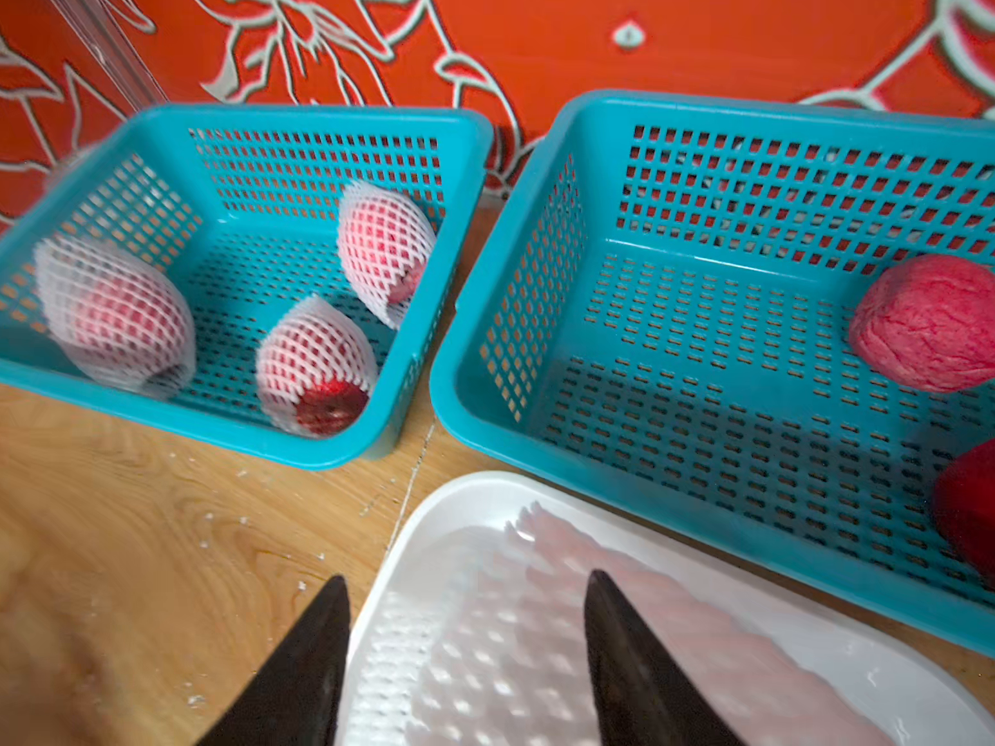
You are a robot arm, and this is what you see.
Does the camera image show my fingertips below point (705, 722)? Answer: No.
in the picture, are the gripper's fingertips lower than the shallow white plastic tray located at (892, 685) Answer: No.
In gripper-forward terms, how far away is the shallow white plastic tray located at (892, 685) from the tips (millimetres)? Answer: Ignoring sideways offset, the shallow white plastic tray located at (892, 685) is ahead of the fingertips along the gripper's axis by 37 millimetres.
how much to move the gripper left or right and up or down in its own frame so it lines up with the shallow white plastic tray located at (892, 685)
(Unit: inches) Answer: The sideways and vertical offset from the gripper's axis to the shallow white plastic tray located at (892, 685) is 6.6 inches right and 4.0 inches down.
